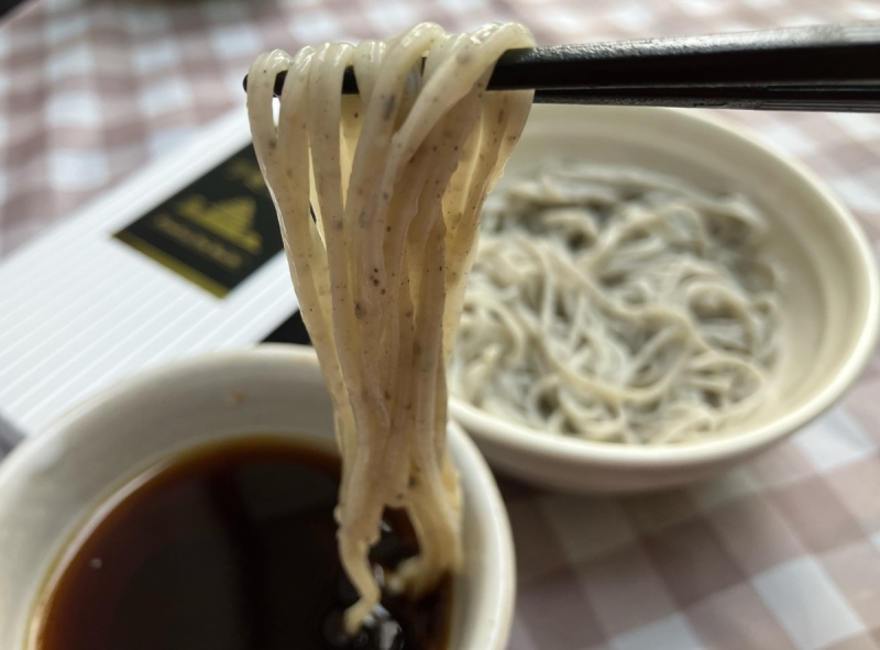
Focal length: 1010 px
open gripper how much for the black label seen at (212, 227) in centimetres? A rough figure will do. ~4 cm.
Find the depth of the black label seen at (212, 227). Use centimetres. A rough figure will do. ~30 cm.
